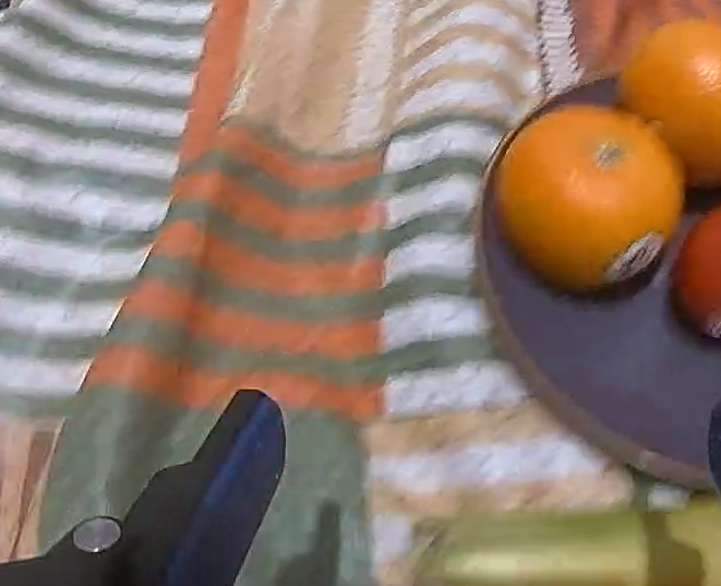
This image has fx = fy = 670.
Input: In three-dimensional space, how far apart are the striped patchwork blanket at pixel 302,129 and point 398,429?
Output: 13.5 cm
Input: Camera distance of point 645,111?
Output: 21.4 cm
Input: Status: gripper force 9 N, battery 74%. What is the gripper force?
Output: The gripper force is 9 N.
Input: 60 cm — is the striped patchwork blanket at pixel 302,129 closer than that to the camera? (yes/no)
Output: yes
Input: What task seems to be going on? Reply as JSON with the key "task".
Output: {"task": "possibly picking up or placing fruit on a plate"}
Input: What's the range from the camera to point 398,429?
Output: 21.0 cm
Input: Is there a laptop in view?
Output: No, there is no laptop in view.
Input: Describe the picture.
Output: A dark gripper finger reaches over a striped patchwork cloth, with a dark plate of orange and red fruit at the right and a blurry yellow-green object at the bottom.
